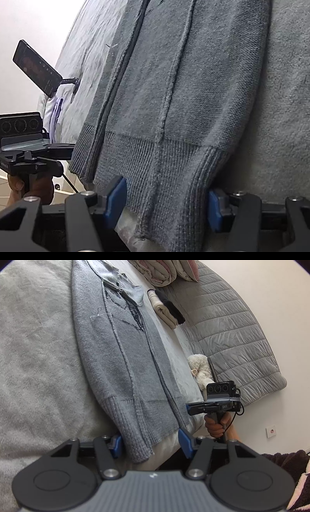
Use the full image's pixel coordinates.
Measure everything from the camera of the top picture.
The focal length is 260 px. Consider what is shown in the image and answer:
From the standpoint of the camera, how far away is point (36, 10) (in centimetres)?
167.3

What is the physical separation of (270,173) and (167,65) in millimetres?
120

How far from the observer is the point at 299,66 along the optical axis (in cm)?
9.9

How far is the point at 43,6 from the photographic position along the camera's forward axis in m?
1.698

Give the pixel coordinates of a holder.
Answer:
(75, 83)

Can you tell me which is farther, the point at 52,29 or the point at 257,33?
the point at 52,29

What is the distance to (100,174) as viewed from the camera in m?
0.234

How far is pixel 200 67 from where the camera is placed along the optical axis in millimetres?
154

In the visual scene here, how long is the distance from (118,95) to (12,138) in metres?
0.198

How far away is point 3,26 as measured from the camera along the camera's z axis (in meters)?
1.554

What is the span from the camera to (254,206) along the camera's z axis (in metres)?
0.085

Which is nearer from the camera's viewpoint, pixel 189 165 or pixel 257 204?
pixel 257 204

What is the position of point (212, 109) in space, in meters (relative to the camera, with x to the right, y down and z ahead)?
(0.031, -0.009, 0.137)

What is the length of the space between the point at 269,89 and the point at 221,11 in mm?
65

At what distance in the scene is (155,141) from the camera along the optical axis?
180 mm

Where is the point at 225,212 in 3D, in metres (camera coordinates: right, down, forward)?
(0.027, 0.033, 0.092)

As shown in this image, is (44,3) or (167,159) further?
(44,3)
